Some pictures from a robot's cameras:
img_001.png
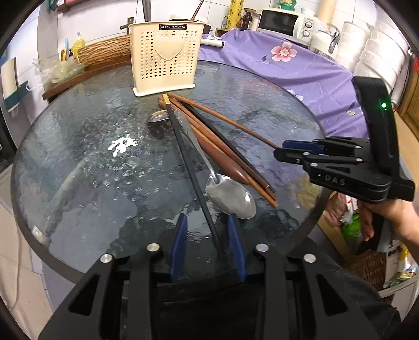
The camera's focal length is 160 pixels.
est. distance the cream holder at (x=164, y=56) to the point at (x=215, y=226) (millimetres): 303
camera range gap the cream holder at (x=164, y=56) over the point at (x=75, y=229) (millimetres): 125
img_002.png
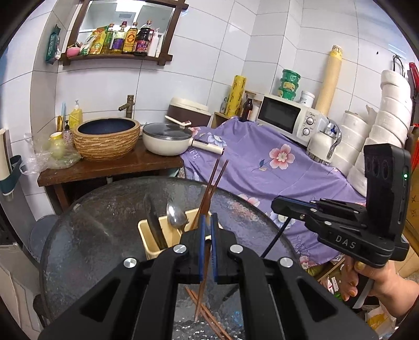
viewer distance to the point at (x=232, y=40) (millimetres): 1016
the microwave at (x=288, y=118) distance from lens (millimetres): 926
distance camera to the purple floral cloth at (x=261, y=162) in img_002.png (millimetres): 964
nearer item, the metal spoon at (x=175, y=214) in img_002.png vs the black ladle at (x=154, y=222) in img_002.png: black ladle
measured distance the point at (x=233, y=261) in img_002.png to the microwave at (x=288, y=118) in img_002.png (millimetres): 1086
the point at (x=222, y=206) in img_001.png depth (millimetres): 137
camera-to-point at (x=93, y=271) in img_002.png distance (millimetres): 260
